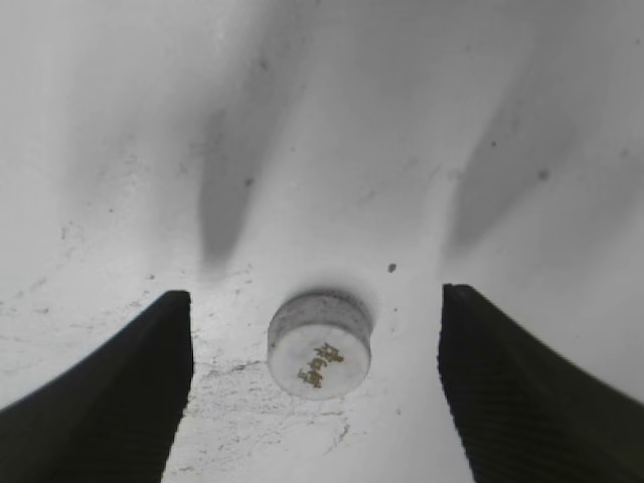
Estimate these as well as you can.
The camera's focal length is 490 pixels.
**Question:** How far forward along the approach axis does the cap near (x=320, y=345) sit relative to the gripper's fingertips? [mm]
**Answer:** About 7 millimeters along the axis.

